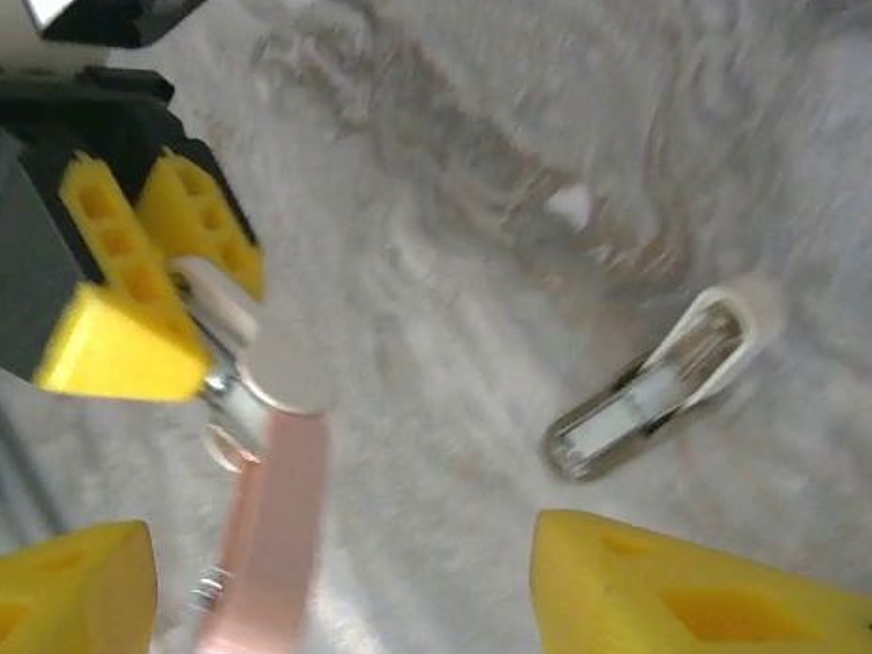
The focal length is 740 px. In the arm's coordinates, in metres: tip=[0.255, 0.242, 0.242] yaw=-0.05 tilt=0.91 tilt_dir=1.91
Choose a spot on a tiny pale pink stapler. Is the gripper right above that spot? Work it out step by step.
Tiny pale pink stapler: at (270, 394)
Going straight down, the gripper lands at: (601, 554)
Gap right in the picture ≈ -0.045 m
Gap up in the picture ≈ 0.035 m
Picture right, in the arm's axes = (cos(yaw), sin(yaw)) = (cos(-0.05), sin(-0.05)) = (0.999, -0.050)
Picture up, in the arm's axes = (-sin(yaw), cos(yaw)) = (0.050, 0.999)
Move = gap right * picture right + gap up * picture up = -0.045 * (0.999, -0.050) + 0.035 * (0.050, 0.999) = (-0.043, 0.037) m
New position = tip + move = (0.255, 0.242) + (-0.043, 0.037) = (0.212, 0.279) m
Length of the move = sqrt((-0.043)^2 + 0.037^2) = 0.057 m
Lined up (within 0.02 m)? 0.057 >= 0.02, so no
